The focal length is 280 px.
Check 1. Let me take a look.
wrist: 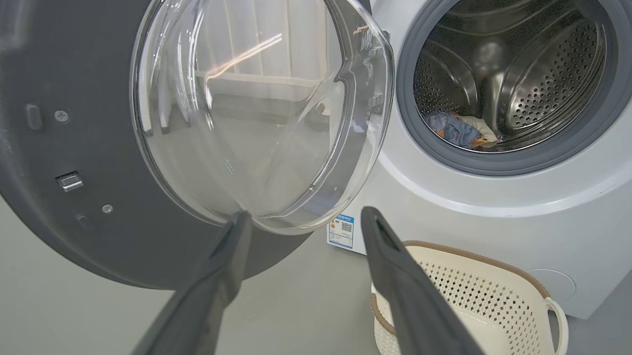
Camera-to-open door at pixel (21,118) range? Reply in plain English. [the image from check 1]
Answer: Maybe 14.1 cm.
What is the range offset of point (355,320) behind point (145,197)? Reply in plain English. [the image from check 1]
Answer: Looks like 35.0 cm.
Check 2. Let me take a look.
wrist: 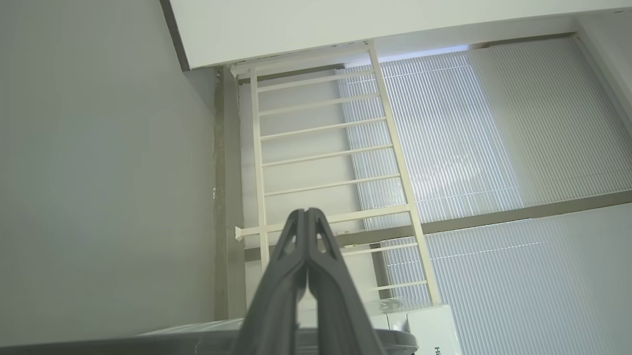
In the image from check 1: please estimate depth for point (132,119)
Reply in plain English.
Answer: Looks like 18.8 cm.
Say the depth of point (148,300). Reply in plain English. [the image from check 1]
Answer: It's roughly 59.8 cm from the lens.
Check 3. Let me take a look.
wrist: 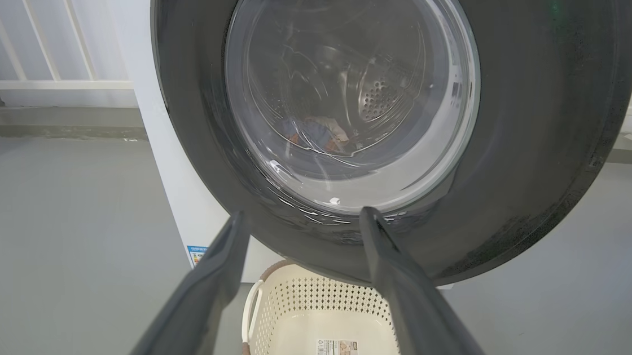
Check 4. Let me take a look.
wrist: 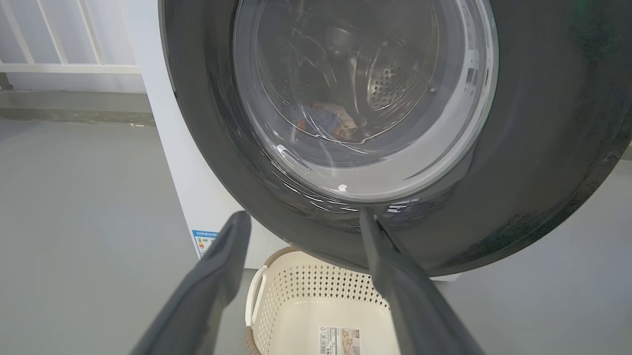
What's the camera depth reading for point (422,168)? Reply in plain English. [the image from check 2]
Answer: About 145.9 cm from the camera.
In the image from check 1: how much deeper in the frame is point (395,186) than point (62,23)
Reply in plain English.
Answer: 40.0 cm more distance.
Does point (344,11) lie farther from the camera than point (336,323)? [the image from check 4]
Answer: No
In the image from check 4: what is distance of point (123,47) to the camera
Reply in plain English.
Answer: That's 97.9 cm.
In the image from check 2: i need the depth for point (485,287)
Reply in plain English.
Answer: About 130.6 cm.
